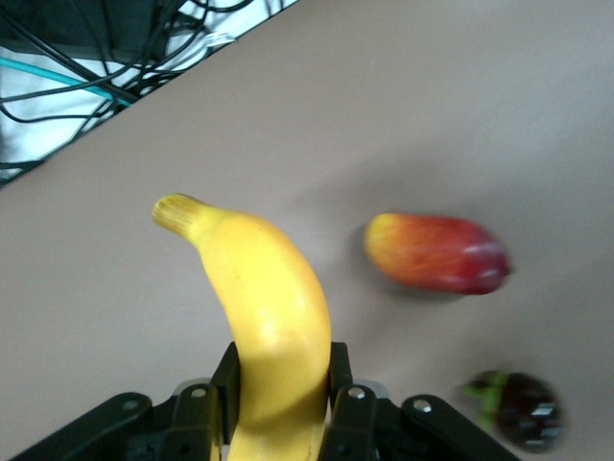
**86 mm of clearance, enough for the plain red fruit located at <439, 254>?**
yes

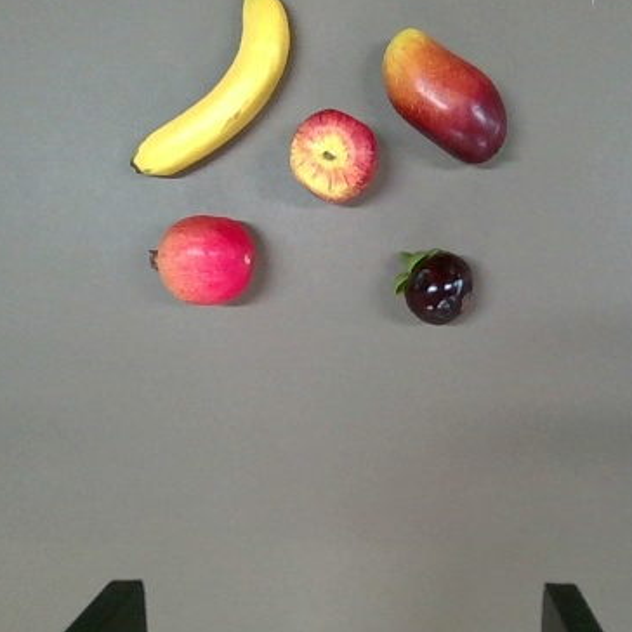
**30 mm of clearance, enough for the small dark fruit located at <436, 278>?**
no

